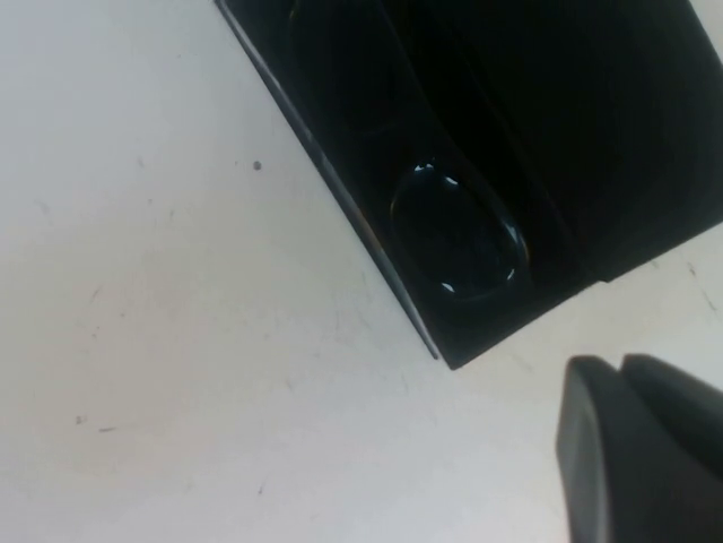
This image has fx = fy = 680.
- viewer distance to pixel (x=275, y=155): 11 inches
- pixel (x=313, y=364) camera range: 11 inches
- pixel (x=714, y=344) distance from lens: 12 inches
